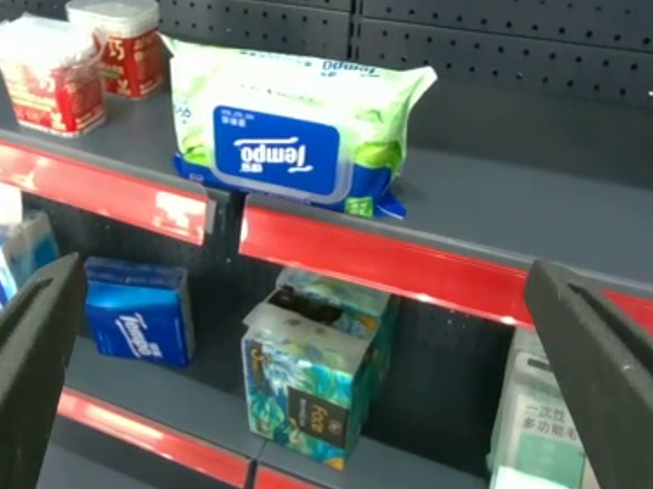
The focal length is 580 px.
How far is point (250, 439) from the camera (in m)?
0.714
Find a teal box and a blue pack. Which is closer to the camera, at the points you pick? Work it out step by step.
Teal box: at (309, 364), depth ≈ 58.7 cm
Blue pack: at (137, 311), depth ≈ 73.1 cm
Compare the depths: 58.7 < 73.1
Closer to the camera: teal box
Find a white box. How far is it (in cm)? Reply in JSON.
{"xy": [547, 477], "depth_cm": 62.3}
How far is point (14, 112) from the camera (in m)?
0.516
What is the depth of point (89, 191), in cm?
48.5
